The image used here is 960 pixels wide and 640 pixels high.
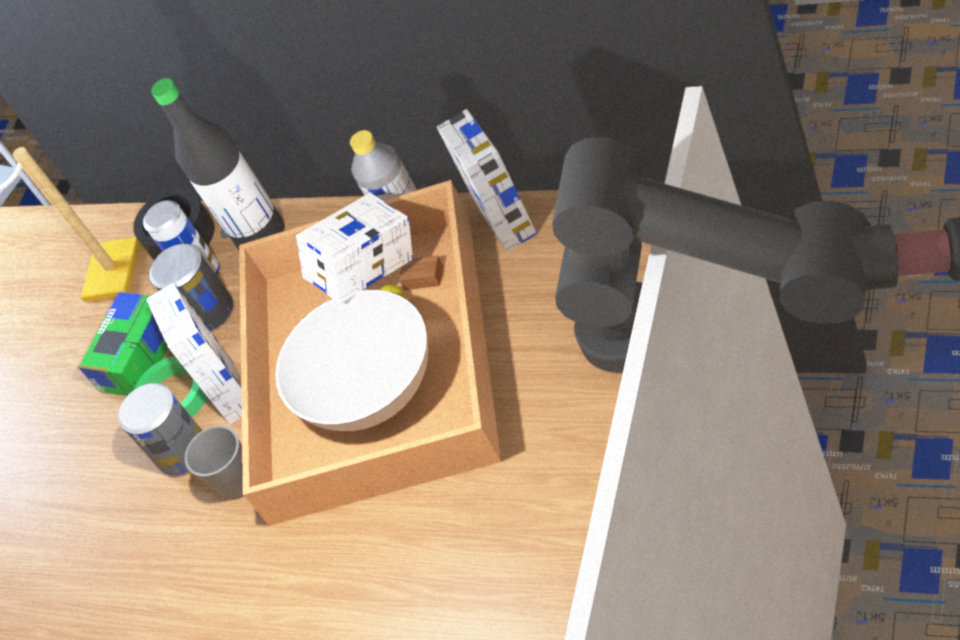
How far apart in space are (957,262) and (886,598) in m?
1.113

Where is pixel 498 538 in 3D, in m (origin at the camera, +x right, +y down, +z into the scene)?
(0.021, 0.252, 2.033)

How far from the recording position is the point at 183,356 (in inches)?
84.85

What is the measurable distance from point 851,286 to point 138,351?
38.64 inches

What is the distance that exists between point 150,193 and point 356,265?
1.029m

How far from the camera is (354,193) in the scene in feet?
9.772

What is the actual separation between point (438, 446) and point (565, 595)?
0.773 feet

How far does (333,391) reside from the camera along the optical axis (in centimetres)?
223.1

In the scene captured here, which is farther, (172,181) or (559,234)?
(172,181)

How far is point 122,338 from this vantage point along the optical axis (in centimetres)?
233.7

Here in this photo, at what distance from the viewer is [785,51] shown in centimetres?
358.9

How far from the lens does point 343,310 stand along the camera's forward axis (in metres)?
2.239

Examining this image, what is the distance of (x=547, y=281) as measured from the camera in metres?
2.238

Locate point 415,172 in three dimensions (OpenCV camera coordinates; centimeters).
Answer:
(-10.6, -24.2, 289.0)

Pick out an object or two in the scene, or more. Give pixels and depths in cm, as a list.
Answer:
- box [487,179]: 218.9 cm

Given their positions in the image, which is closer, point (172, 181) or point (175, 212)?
point (175, 212)

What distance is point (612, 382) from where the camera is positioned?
2.111m

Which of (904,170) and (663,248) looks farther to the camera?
(904,170)
